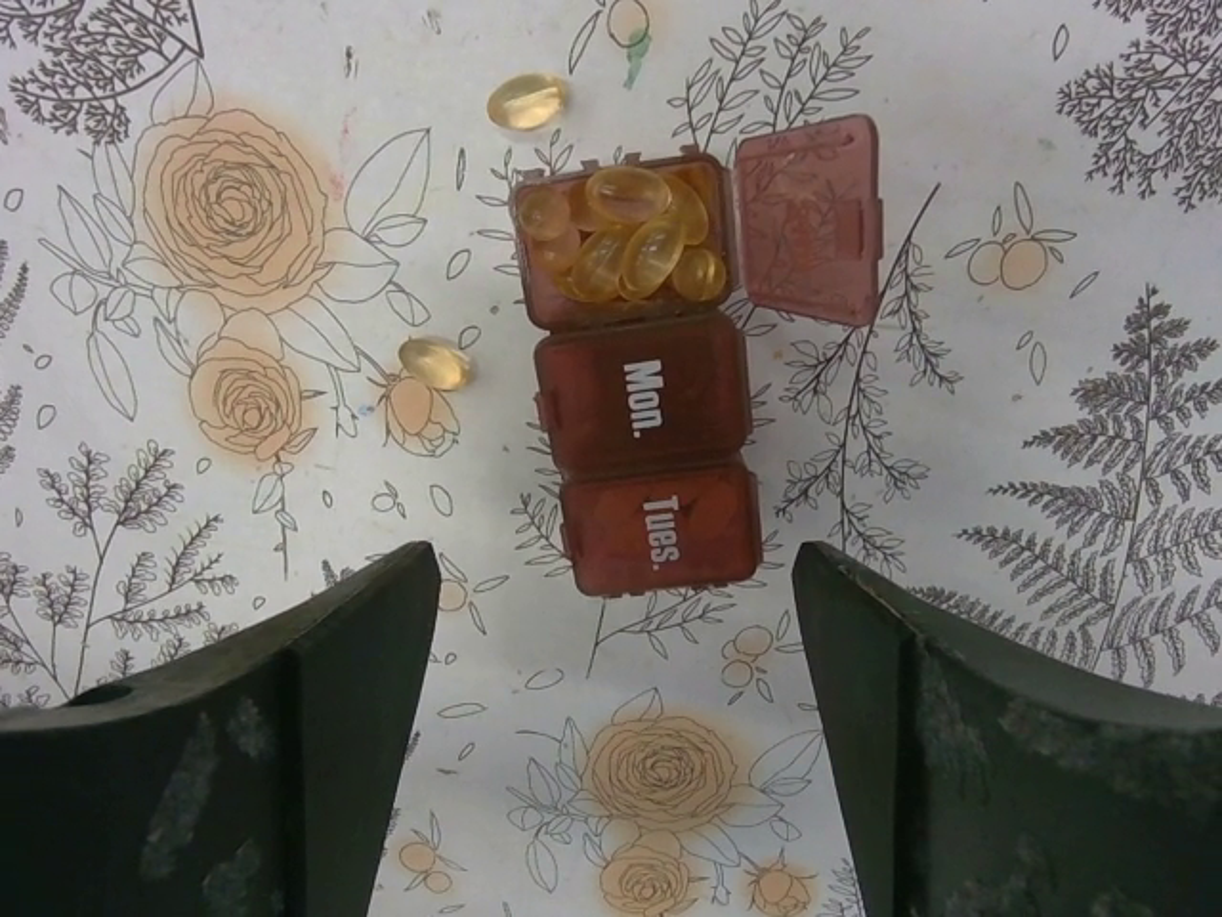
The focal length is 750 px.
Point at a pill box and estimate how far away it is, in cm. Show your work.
Position in the image: (642, 396)
Endpoints: (538, 412), (748, 380)
Size in the image = sqrt((748 - 538)**2 + (412 - 380)**2) = 212 px
Real size ~ 4.0 cm
Distance = focal length * real size / size in the image = 750 * 4.0 / 212 = 14.2 cm
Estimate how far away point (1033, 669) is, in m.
0.083
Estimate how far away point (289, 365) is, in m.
0.166
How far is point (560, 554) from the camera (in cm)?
18.1
